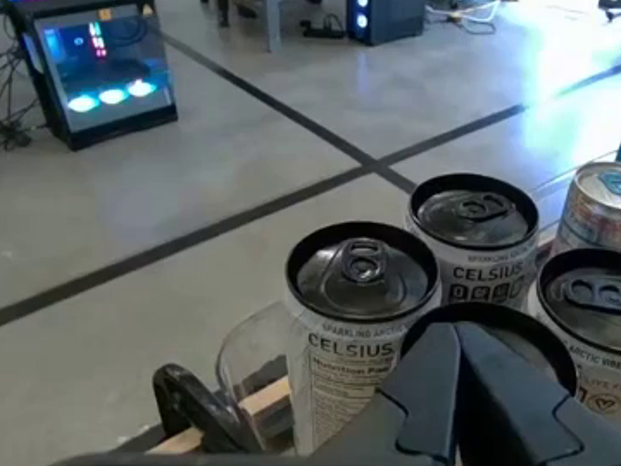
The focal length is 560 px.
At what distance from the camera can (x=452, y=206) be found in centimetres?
23.1

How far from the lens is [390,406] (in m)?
0.070

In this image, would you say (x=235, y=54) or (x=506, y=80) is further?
(x=235, y=54)

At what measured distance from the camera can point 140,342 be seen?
153.8 centimetres

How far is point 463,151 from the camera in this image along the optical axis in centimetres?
231.1

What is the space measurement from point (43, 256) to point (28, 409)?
59.7cm

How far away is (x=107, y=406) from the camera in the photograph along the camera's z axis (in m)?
1.380

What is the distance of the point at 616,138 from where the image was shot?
93.15 inches

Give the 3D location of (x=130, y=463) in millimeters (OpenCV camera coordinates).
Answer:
(-11, 15, 37)

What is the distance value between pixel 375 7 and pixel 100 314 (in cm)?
237.0

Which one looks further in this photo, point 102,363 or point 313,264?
point 102,363

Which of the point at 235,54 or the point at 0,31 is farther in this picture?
the point at 235,54

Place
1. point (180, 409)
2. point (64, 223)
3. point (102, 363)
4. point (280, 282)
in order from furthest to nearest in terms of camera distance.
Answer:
1. point (64, 223)
2. point (280, 282)
3. point (102, 363)
4. point (180, 409)

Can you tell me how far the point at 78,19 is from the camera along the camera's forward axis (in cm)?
219.8

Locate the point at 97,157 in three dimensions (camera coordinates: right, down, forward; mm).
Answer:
(-811, -289, 2351)

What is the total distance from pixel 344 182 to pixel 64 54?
3.654ft

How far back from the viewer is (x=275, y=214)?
198.2 cm

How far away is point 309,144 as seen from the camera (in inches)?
93.91

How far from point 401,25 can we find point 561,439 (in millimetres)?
3579

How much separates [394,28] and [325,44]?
0.423 m

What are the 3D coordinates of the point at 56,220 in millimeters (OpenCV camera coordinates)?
(-830, -40, 2021)

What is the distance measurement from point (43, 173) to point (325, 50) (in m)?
1.693

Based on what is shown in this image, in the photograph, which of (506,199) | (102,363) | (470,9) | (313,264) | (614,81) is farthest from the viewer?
(470,9)
